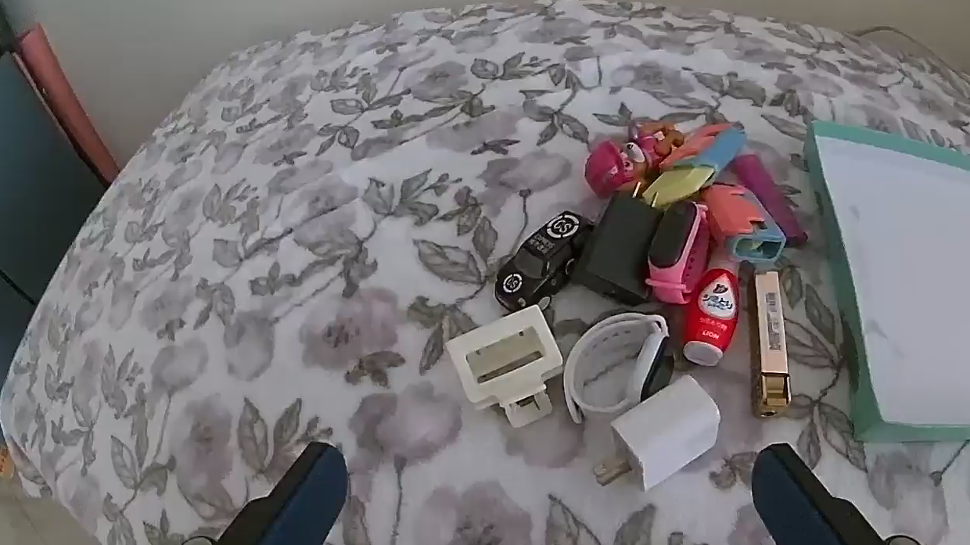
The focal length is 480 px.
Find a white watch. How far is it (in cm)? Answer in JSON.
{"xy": [619, 338], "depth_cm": 25.3}
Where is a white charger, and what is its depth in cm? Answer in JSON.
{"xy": [667, 430], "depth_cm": 19.2}
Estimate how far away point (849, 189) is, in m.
0.30
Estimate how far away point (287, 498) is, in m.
0.08
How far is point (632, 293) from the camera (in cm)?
25.0
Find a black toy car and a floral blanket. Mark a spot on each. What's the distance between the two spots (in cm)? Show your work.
Black toy car: pixel (537, 271), depth: about 26.8 cm
Floral blanket: pixel (272, 282), depth: about 31.6 cm
Offset across the image: about 19.8 cm
Depth offset = 31.6 - 26.8 = 4.8 cm
Distance = sqrt(offset across the image^2 + depth offset^2) = sqrt(19.8^2 + 4.8^2) = 20.4 cm
